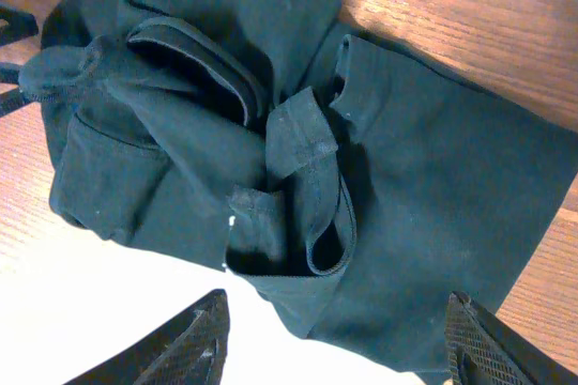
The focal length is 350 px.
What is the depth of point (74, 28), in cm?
24.4
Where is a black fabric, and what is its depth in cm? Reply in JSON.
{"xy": [273, 150], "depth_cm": 20.4}
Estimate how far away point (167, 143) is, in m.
0.208
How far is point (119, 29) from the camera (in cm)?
22.8
